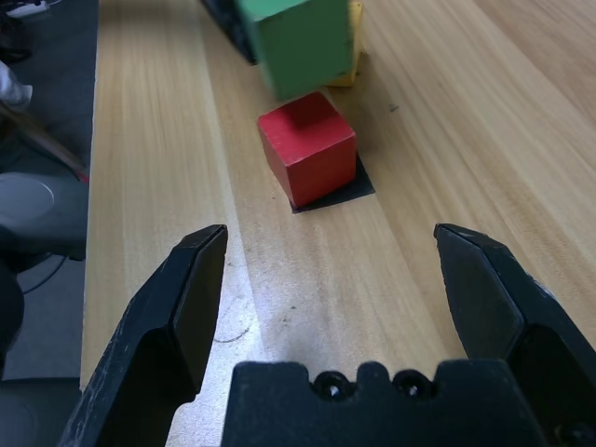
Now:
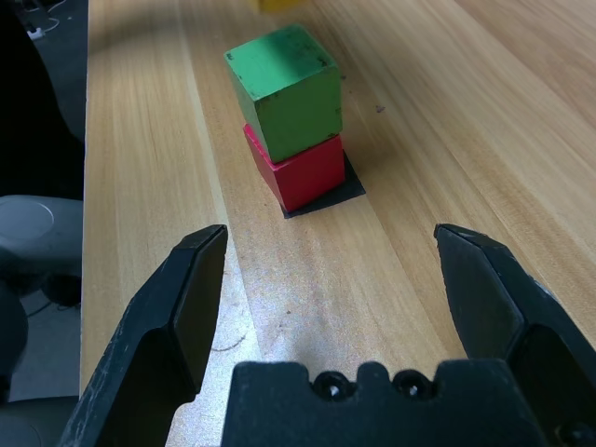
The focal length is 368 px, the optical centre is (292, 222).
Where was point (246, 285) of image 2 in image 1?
[251, 278]
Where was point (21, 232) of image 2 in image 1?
[21, 210]
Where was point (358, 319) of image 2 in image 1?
[363, 318]
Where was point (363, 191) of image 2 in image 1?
[373, 190]
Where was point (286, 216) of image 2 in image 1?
[294, 211]
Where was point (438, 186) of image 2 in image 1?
[448, 190]
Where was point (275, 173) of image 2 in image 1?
[287, 168]
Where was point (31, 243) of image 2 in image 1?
[30, 222]
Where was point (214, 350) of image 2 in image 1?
[217, 342]
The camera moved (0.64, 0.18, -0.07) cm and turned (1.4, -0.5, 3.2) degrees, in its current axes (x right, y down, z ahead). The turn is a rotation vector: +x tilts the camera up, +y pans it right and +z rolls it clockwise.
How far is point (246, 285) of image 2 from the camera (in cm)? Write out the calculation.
Match in image 1: (251, 278)
Lens distortion: small
Corrected for the turn = (251, 278) rotated by (-1.4, 0.5, -3.2) degrees = (258, 289)
Parallax in x = 258 − 246 = 12 px
Pixels from centre = 258 − 292 = -34 px
Depth = (focal length × move right − pixels from centre × move ahead) ÷ parallax = (368 × 0.64 − (-34) × (-0.07)) ÷ 12 = (235.52 − 2.38) ÷ 12 = 233.14 ÷ 12 = 19.4 cm
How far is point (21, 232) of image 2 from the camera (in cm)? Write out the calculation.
Match in image 1: (21, 210)
Lens distortion: small
Corrected for the turn = (21, 210) rotated by (-1.4, 0.5, -3.2) degrees = (26, 234)
Parallax in x = 26 − 21 = 5 px, too small to triangulate
Depth by eye ≈ 39.9 cm
